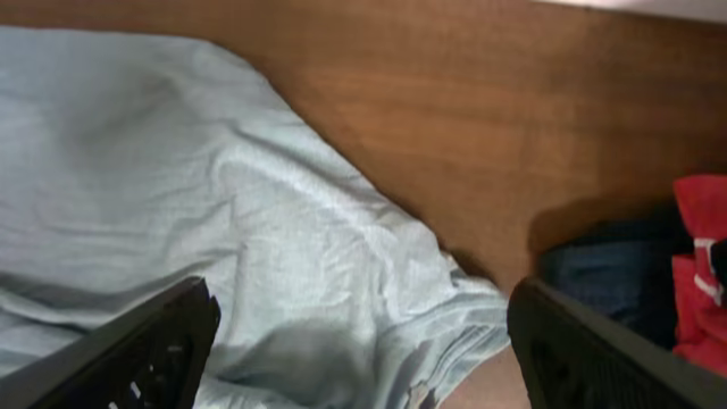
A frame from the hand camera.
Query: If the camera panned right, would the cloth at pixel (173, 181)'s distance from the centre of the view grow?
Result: yes
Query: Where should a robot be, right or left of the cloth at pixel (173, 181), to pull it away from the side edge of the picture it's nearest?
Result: right
